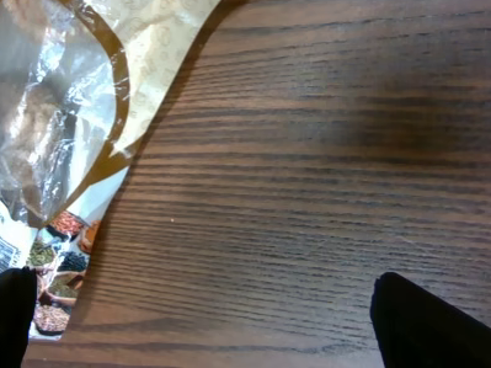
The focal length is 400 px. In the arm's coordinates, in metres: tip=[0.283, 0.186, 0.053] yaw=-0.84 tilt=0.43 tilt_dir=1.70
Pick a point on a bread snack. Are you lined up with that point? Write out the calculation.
Bread snack: pixel (57, 27)
Going straight down, the gripper lands at: (264, 207)
Gap right in the picture ~ -0.078 m
Gap up in the picture ~ 0.067 m
Picture right, in the arm's axes = (cos(yaw), sin(yaw)) = (cos(-0.84), sin(-0.84)) = (0.667, -0.745)
Picture up, in the arm's axes = (-sin(yaw), cos(yaw)) = (0.745, 0.667)
Move = gap right * picture right + gap up * picture up = -0.078 * (0.667, -0.745) + 0.067 * (0.745, 0.667) = (-0.002, 0.103) m
New position = tip + move = (0.283, 0.186) + (-0.002, 0.103) = (0.281, 0.289) m
Distance to move = sqrt((-0.002)**2 + 0.103**2) = 0.103 m
Lined up (within 0.02 m)? 0.103 >= 0.02, so no
